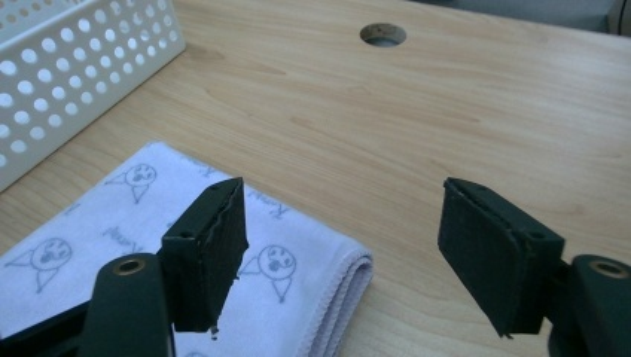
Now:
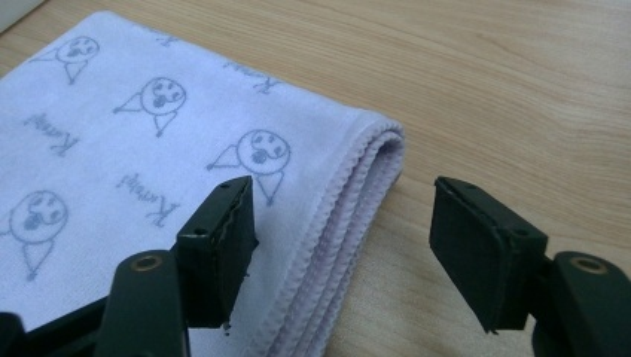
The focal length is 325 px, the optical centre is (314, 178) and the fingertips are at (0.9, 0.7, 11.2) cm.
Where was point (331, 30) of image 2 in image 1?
[324, 152]
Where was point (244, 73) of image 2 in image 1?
[263, 201]
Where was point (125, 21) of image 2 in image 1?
[176, 154]
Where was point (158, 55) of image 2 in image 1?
[200, 184]
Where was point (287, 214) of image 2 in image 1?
[294, 311]
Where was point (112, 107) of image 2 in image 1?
[166, 223]
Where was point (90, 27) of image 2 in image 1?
[149, 157]
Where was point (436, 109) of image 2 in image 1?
[400, 221]
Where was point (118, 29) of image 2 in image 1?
[171, 160]
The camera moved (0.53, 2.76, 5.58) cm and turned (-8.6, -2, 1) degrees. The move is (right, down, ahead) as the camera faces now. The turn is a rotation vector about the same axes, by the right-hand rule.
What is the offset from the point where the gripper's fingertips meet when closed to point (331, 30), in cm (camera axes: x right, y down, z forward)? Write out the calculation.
Match in image 1: (324, 152)
Lens distortion: small
Corrected for the turn = (324, 152) rotated by (8.6, 2, -1) degrees = (335, 102)
Shift in y = 102 - 30 = 72 px
Pixels from centre = 102 - 178 = -76 px
Depth = (focal length * move down - pixels from centre * move ahead) / shift = (325 * 2.76 - (-76) * 5.58) / 72 = (897 - (-424.08)) / 72 = 1321.08 / 72 = 18.3 cm
Right of the camera = (x - centre x) * depth / focal length = (331 - 314) * 18.3 / 325 = 1.0 cm
Down from the camera = (y - centre y) * depth / focal length = (30 - 178) * 18.3 / 325 = -8.3 cm
From the fingertips = (right, down, depth) - fingertips = (1.0, -8.3, 18.3) - (0.9, 0.7, 11.2) = (0.1, -9.0, 7.1) cm
Would closing now pinch that exact spot? no
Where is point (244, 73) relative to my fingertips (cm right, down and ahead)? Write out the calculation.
Match in image 1: (263, 201)
Lens distortion: small
Corrected for the turn = (263, 201) rotated by (8.6, 2, -1) degrees = (275, 153)
Shift in y = 153 - 73 = 80 px
Pixels from centre = 153 - 178 = -25 px
Depth = (focal length * move down - pixels from centre * move ahead) / shift = (325 * 2.76 - (-25) * 5.58) / 80 = (897 - (-139.5)) / 80 = 1036.5 / 80 = 13.0 cm
Right of the camera = (x - centre x) * depth / focal length = (244 - 314) * 13.0 / 325 = -2.8 cm
Down from the camera = (y - centre y) * depth / focal length = (73 - 178) * 13.0 / 325 = -4.2 cm
From the fingertips = (right, down, depth) - fingertips = (-2.8, -4.2, 13.0) - (0.9, 0.7, 11.2) = (-3.7, -4.9, 1.8) cm
Would closing now pinch that exact spot? no
